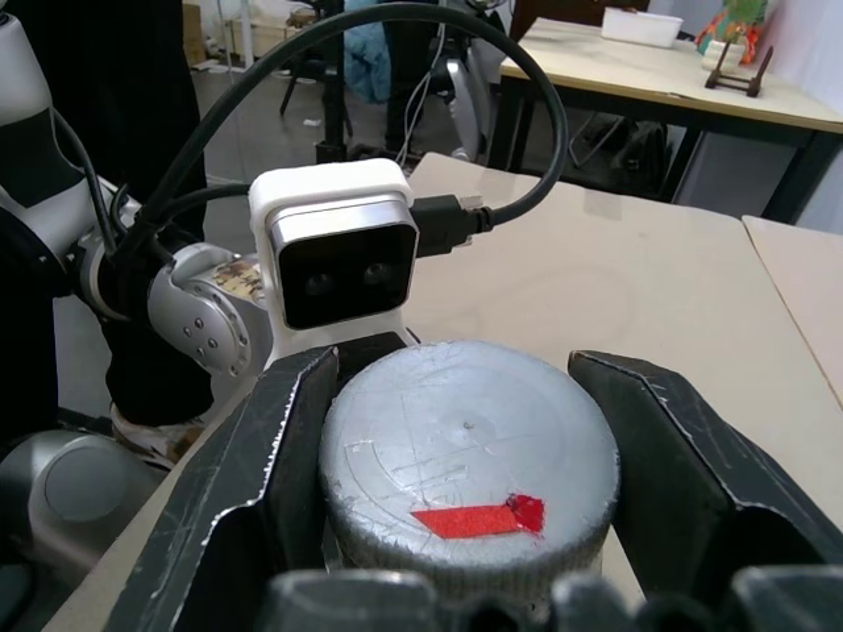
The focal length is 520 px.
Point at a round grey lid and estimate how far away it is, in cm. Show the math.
Location: (449, 424)
Endpoints: (320, 463), (617, 474)
Size in pixels = √((617 − 320)² + (474 − 463)²) = 297 px
Actual size ≈ 4.2 cm
Depth = focal length × actual size ÷ size in pixels = 520 × 4.2 ÷ 297 = 7.4 cm
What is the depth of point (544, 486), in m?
0.071
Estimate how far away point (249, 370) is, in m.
0.269
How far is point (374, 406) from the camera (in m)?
0.082
